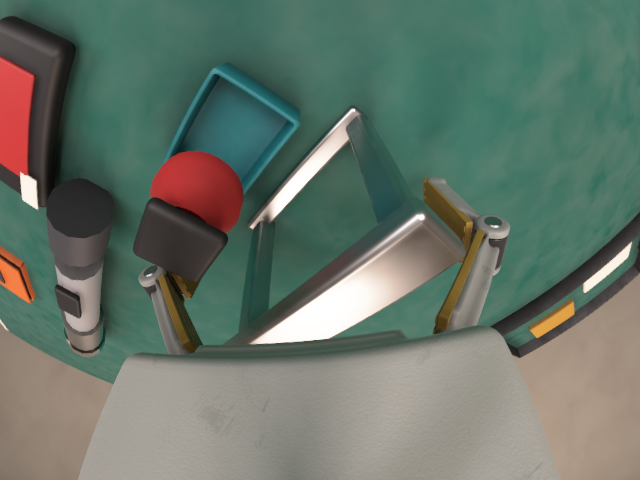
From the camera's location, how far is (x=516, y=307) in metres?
0.367

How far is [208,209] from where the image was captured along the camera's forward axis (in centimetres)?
8.9

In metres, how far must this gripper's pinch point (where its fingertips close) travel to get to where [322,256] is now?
0.077

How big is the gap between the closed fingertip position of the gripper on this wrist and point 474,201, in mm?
138

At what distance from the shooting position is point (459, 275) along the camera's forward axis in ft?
0.281

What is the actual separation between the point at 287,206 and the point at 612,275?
723 millimetres

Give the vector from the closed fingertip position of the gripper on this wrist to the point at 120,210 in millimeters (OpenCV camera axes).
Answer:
(-167, -7, 16)

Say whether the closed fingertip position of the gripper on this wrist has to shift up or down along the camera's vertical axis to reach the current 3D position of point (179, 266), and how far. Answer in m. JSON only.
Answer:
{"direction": "down", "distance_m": 0.028}

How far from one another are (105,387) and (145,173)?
2.593 meters

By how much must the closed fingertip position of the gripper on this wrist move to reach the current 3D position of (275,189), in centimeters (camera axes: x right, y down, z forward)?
(-2.8, -1.7, 1.4)

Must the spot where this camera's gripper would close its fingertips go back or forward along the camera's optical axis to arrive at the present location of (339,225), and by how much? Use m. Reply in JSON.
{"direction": "forward", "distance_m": 0.045}

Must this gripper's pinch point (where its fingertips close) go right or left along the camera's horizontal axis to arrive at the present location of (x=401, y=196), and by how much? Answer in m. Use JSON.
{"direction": "right", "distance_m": 0.030}

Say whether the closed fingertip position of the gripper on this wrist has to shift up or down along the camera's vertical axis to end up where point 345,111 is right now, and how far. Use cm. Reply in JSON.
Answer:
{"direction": "up", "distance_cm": 5.8}

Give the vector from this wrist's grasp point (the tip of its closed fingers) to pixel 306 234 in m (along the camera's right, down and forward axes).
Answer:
(-0.009, 0.014, 0.050)

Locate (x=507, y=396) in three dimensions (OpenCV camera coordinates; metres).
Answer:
(0.033, 0.027, 0.034)

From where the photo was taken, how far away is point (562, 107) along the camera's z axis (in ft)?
0.450

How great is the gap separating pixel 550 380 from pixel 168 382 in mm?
2397

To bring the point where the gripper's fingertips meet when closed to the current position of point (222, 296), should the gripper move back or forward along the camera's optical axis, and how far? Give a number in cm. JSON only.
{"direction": "forward", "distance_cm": 10.8}

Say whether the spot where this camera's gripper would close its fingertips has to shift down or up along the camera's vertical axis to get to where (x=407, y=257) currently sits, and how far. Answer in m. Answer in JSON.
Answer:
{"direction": "down", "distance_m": 0.023}

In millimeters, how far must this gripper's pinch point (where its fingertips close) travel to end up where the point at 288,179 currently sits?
30
